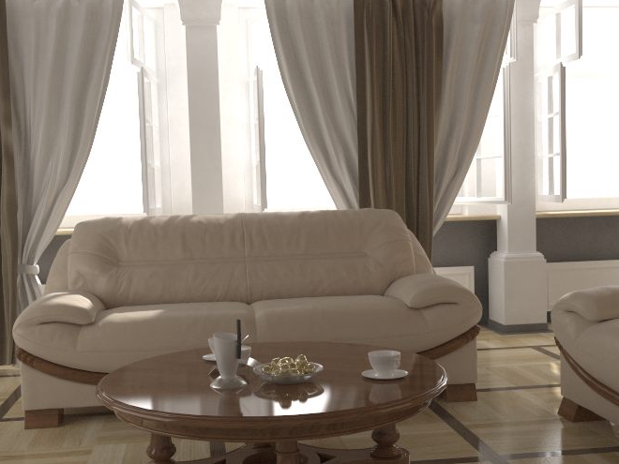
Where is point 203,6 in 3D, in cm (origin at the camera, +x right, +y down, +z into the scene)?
(-67, -143, 529)

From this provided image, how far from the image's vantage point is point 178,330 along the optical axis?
144 inches

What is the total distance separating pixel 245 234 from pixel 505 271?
6.95 feet

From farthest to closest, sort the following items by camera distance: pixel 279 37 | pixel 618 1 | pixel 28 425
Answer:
pixel 618 1
pixel 279 37
pixel 28 425

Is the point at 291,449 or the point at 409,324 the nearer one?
the point at 291,449

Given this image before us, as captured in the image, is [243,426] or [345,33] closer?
[243,426]

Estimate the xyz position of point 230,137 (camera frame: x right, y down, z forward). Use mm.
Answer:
(-547, -652, 5742)

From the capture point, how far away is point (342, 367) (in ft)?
9.27

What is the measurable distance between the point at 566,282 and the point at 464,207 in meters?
0.91

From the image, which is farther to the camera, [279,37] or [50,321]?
[279,37]

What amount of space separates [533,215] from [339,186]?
4.77ft

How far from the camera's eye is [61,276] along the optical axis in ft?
13.9

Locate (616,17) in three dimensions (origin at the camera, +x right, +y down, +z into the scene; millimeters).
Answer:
(2268, -1585, 6213)

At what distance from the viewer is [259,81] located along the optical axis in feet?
17.0

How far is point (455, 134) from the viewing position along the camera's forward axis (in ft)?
17.1

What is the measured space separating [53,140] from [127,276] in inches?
49.4

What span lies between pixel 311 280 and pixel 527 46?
2.50 metres

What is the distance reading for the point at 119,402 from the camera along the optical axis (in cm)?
244

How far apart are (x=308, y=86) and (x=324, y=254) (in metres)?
1.27

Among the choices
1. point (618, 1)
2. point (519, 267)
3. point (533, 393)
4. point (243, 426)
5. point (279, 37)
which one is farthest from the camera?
point (618, 1)

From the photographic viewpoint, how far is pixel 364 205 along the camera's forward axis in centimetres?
509

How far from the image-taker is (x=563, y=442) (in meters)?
3.20

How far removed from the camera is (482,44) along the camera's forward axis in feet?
17.3
